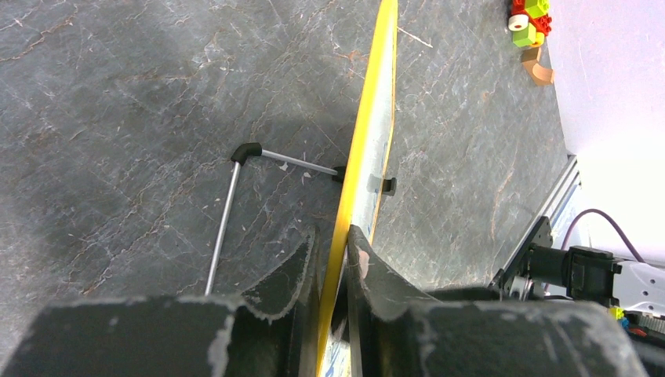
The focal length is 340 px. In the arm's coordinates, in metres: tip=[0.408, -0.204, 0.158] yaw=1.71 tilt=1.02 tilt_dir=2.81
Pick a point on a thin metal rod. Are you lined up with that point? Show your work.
Thin metal rod: at (236, 166)
Spot straight below the gripper: (224, 211)
Offset right in the image ~ 0.010 m
Offset up in the image ~ 0.035 m
Image right, in the arm's axes = (cos(yaw), sin(yaw)) = (cos(1.71), sin(1.71)) = (-0.139, 0.990)
Image up, in the arm's axes = (-sin(yaw), cos(yaw)) = (-0.990, -0.139)
Move = offset right * image right + offset up * image up = 0.010 * (-0.139, 0.990) + 0.035 * (-0.990, -0.139) = (-0.036, 0.005) m
Goal = tip + move = (0.408, -0.204) + (-0.036, 0.005) = (0.372, -0.199) m
Length of the move = sqrt((-0.036)**2 + 0.005**2) = 0.036 m
Lined up (within 0.02 m)? 0.036 >= 0.02, so no
